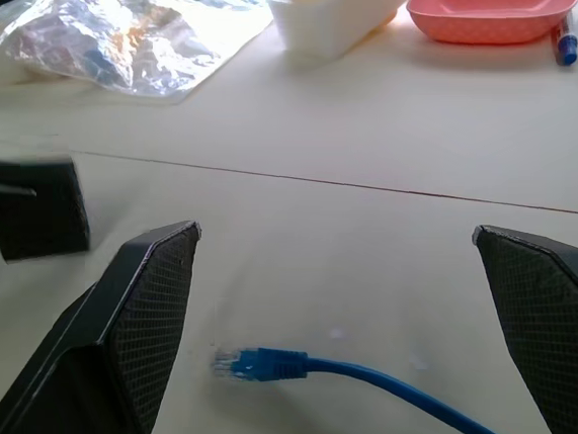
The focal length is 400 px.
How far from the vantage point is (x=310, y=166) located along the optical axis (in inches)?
10.33

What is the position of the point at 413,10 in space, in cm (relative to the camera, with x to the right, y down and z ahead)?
(12.6, -20.9, 40.5)

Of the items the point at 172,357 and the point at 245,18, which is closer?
the point at 172,357

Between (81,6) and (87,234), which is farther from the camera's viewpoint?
(81,6)

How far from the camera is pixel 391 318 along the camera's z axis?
16.2cm

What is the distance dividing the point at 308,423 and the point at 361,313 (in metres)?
0.049

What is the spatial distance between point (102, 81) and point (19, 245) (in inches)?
11.33

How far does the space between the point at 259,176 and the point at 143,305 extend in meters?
0.200

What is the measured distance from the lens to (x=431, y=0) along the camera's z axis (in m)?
0.424

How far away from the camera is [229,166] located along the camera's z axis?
279mm

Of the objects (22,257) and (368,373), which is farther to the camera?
(22,257)

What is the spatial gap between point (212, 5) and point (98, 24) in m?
0.143

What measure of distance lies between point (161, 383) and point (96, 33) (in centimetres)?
46.9

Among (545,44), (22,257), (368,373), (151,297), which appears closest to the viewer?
(151,297)

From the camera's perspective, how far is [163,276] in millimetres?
76

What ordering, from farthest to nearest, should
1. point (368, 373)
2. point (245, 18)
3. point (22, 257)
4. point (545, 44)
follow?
point (245, 18)
point (545, 44)
point (22, 257)
point (368, 373)

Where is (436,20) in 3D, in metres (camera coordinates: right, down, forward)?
(0.136, -0.181, 0.369)

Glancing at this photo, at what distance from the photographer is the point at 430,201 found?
0.221m

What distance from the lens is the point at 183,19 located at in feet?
1.542

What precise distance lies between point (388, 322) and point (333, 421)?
0.145ft

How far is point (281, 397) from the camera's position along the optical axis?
145mm

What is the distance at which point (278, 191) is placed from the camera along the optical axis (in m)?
0.248

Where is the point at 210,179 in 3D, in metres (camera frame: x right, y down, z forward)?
(-0.054, -0.026, 0.271)
